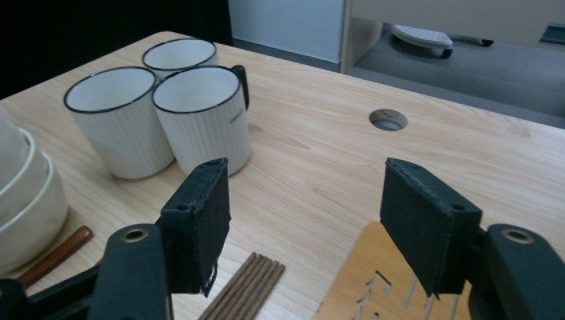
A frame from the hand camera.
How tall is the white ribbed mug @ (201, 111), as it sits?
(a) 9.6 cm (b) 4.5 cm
a
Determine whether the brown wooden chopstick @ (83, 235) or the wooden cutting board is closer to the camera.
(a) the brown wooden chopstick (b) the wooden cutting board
b
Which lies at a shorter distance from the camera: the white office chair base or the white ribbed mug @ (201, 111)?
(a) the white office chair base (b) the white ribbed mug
b
